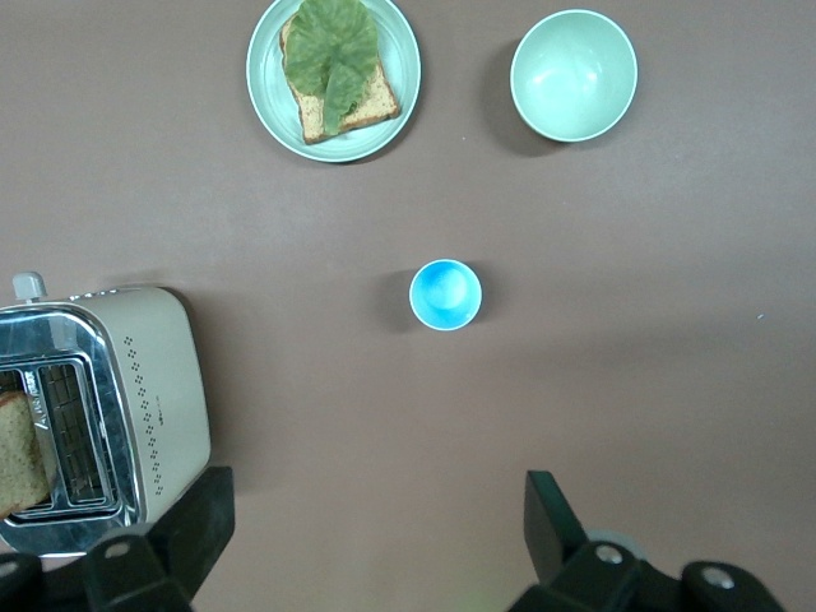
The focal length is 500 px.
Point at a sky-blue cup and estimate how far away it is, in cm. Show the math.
Position in the image: (446, 290)
Edge pixels: (445, 259), (445, 330)
Span in the image = 330 - 259 = 71 px
Physical span ≈ 8.3 cm
Depth = focal length * physical span / span in the image = 500 * 8.3 / 71 = 58.5 cm
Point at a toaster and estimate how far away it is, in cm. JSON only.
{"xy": [103, 362], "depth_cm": 44.8}
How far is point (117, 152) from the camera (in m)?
0.597
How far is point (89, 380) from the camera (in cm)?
45.4
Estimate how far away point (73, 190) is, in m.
0.604
